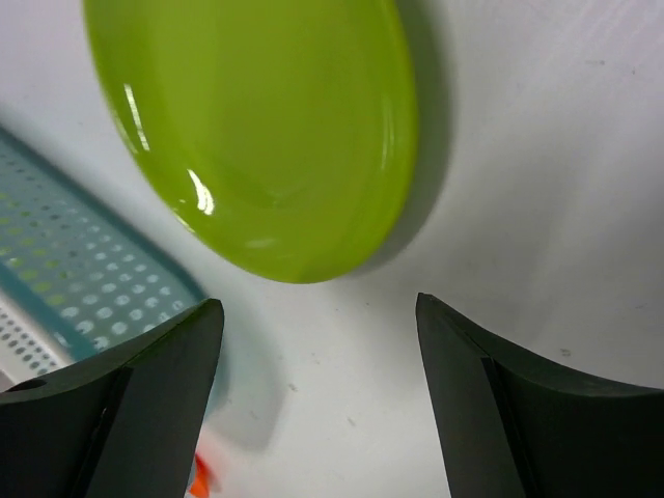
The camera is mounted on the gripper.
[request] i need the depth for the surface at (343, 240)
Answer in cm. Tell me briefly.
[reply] About 15.8 cm from the camera.
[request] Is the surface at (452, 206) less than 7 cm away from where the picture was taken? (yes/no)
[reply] no
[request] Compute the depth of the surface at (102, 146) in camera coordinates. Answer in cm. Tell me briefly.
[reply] Around 24.4 cm.
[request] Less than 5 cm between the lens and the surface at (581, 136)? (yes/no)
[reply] no
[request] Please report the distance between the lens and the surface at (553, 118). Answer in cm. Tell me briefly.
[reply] Looks like 10.9 cm.
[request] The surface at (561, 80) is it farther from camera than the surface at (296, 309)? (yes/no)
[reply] no
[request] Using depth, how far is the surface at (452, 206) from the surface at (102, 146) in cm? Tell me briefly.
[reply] I'd say 21.4 cm.
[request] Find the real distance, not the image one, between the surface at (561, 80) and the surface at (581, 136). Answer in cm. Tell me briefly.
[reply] Just about 1.6 cm.
